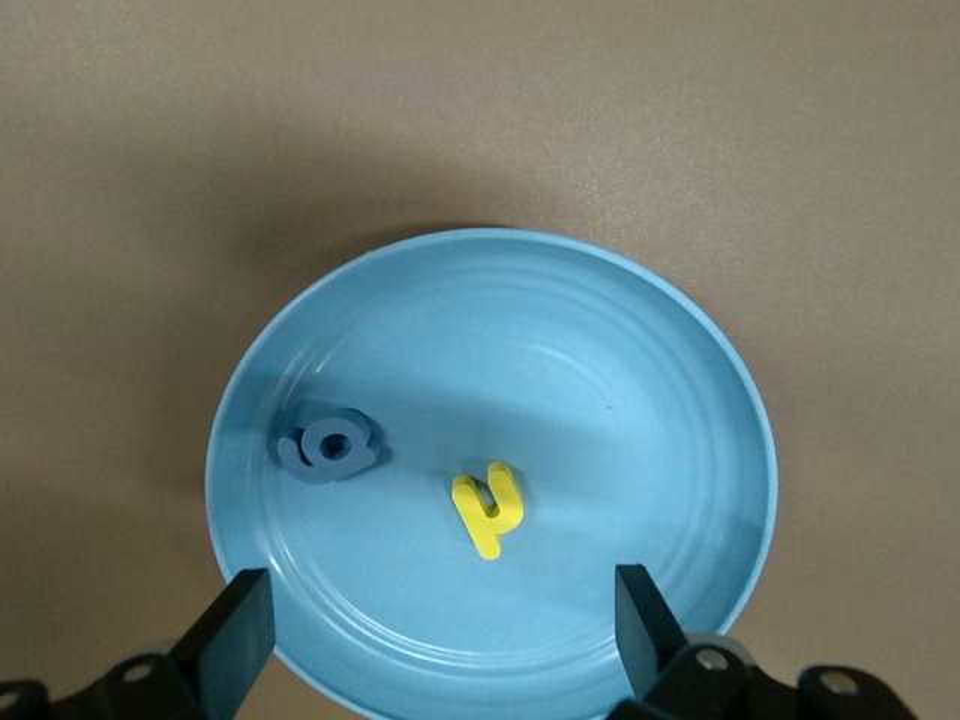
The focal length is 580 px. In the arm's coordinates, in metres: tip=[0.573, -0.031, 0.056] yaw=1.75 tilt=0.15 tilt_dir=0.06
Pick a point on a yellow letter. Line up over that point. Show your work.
Yellow letter: at (489, 510)
Where the gripper would land: (454, 488)
Error right in the picture ≈ 0.013 m
Error up in the picture ≈ -0.011 m
Picture right, in the arm's axes = (cos(yaw), sin(yaw)) = (cos(1.75), sin(1.75)) = (-0.178, 0.984)
Picture up, in the arm's axes = (-sin(yaw), cos(yaw)) = (-0.984, -0.178)
Move = error right × picture right + error up × picture up = 0.013 × (-0.178, 0.984) + (-0.011) × (-0.984, -0.178) = (0.009, 0.015) m
Goal = tip + move = (0.573, -0.031) + (0.009, 0.015) = (0.582, -0.016) m
Distance to move = √(0.009² + 0.015²) = 0.017 m
Lined up before moving (within 0.02 m)? 0.017 < 0.02, so yes
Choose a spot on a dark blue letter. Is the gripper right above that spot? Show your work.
Dark blue letter: at (329, 446)
Where the gripper would land: (454, 488)
Error right in the picture ≈ -0.045 m
Error up in the picture ≈ 0.016 m
Picture right, in the arm's axes = (cos(yaw), sin(yaw)) = (cos(1.75), sin(1.75)) = (-0.178, 0.984)
Picture up, in the arm's axes = (-sin(yaw), cos(yaw)) = (-0.984, -0.178)
Move = error right × picture right + error up × picture up = -0.045 × (-0.178, 0.984) + 0.016 × (-0.984, -0.178) = (-0.008, -0.047) m
Goal = tip + move = (0.573, -0.031) + (-0.008, -0.047) = (0.565, -0.078) m
Distance to move = √((-0.008)² + (-0.047)²) = 0.048 m
Lined up (within 0.02 m)? 0.048 ≥ 0.02, so no
